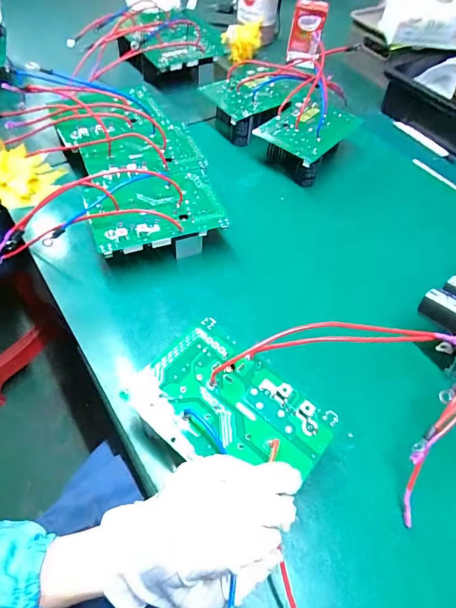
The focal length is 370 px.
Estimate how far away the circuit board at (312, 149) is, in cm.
60.1
